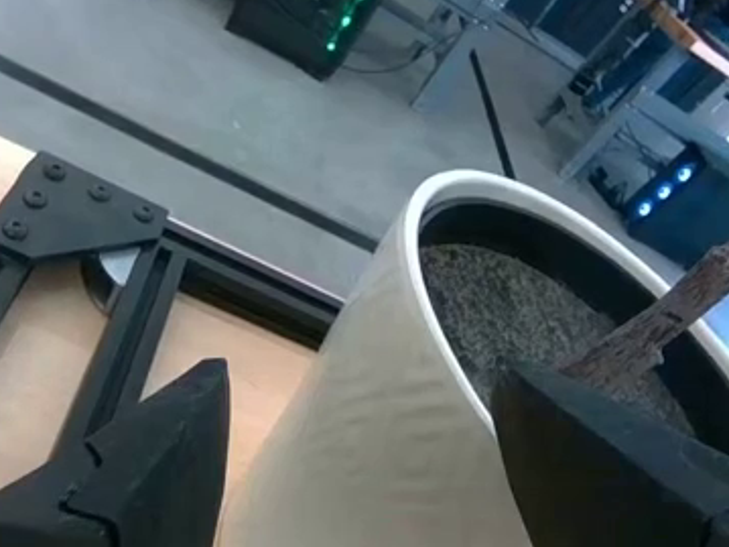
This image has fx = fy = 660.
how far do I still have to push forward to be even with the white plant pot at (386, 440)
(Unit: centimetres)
Roughly 2.1 centimetres.
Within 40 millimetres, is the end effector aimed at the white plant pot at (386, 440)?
Yes.
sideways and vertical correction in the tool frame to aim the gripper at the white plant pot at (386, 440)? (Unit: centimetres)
Right: 0.8 centimetres, down: 2.5 centimetres.
